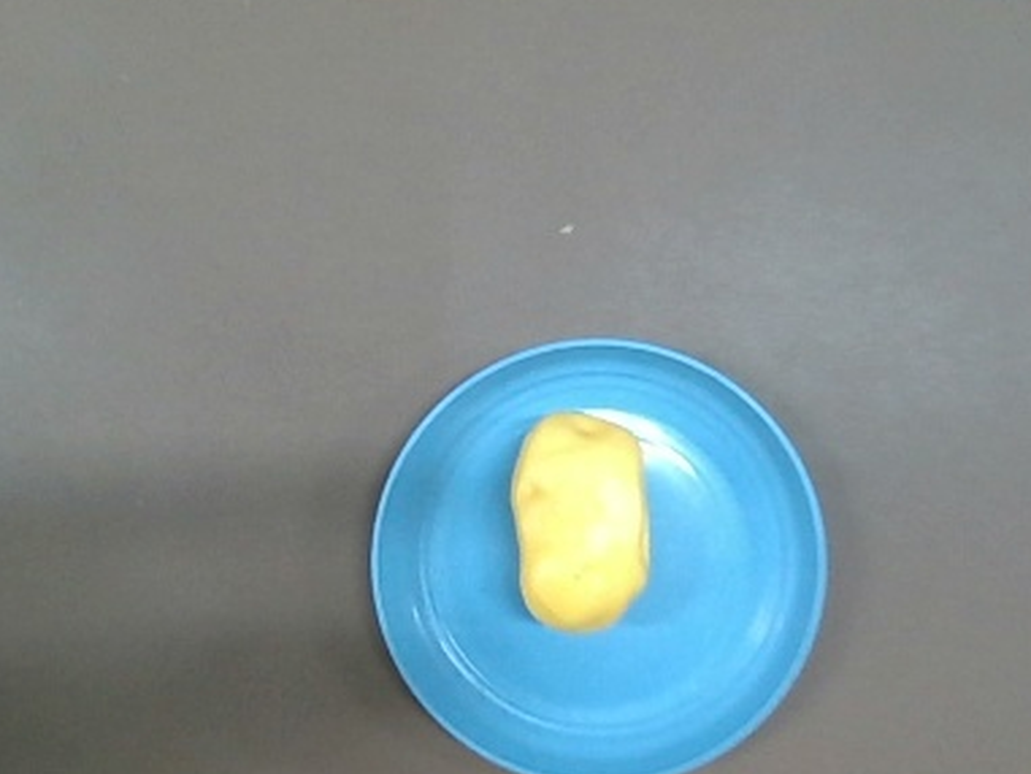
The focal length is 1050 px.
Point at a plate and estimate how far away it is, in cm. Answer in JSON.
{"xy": [634, 702], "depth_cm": 46.7}
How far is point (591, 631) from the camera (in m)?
0.465
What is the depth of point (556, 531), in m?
0.415
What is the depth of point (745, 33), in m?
0.450
